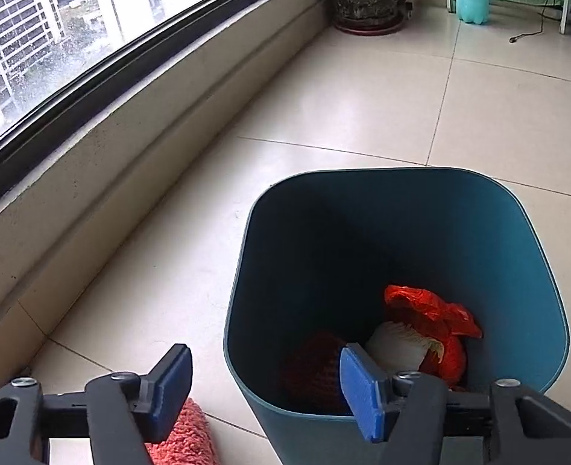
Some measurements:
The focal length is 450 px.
<question>Tell me if the spot at x=354, y=220 is beyond 800 mm from the camera. Format: JSON</question>
<answer>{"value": false}</answer>
<question>Tell me if the spot at x=425, y=200 is beyond 290 mm from the camera. Format: JSON</question>
<answer>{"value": true}</answer>
<question>Tell me if the spot at x=146, y=126 is beyond 2000 mm from the camera. Format: JSON</question>
<answer>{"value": false}</answer>
<question>Tell me if the spot at x=339, y=252 is beyond 200 mm from the camera. Format: JSON</question>
<answer>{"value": true}</answer>
<question>Tell me if the spot at x=200, y=316 is beyond 420 mm from the camera. Format: JSON</question>
<answer>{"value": true}</answer>
<question>Tell me if the spot at x=232, y=230 is beyond 340 mm from the camera. Format: JSON</question>
<answer>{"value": true}</answer>
